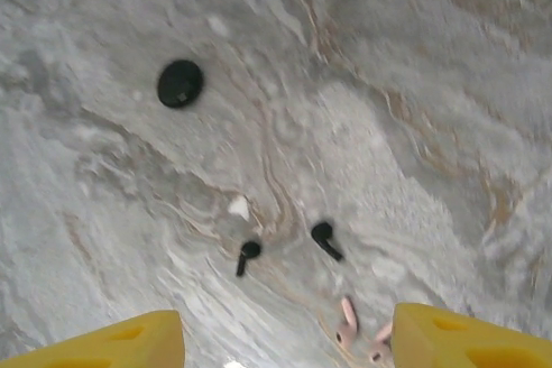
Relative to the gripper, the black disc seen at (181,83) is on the left.
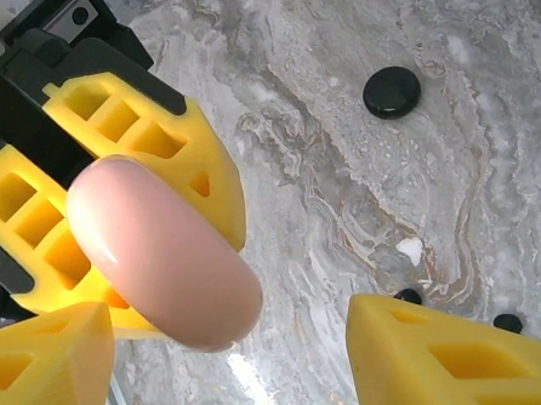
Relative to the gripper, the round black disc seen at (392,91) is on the right.
